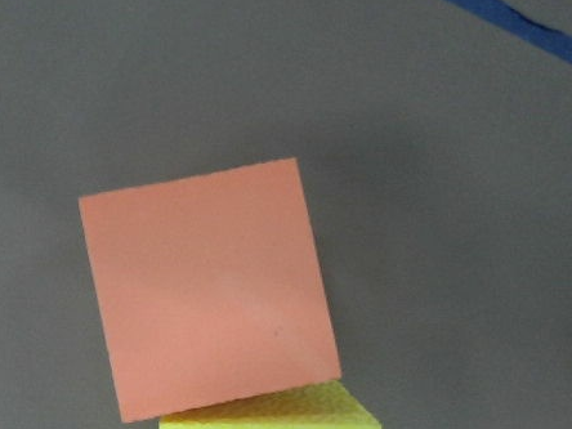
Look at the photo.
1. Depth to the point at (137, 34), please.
22.3 cm.
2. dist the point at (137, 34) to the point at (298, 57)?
6.1 cm.
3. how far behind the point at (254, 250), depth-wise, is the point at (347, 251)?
6.6 cm.
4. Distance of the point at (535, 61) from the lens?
24.2 cm.
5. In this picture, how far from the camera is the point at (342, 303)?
22.7 cm.
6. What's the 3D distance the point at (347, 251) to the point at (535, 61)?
10.5 cm.
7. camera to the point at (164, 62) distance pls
22.4 cm.
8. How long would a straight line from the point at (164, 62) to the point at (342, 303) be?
11.3 cm.
